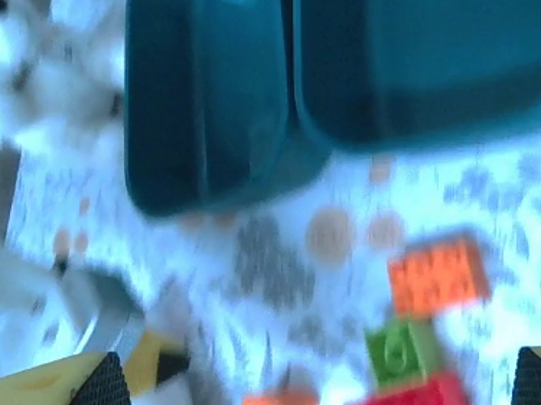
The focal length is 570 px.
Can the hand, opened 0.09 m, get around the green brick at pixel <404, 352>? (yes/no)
yes
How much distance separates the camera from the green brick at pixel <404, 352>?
0.295 m from the camera.
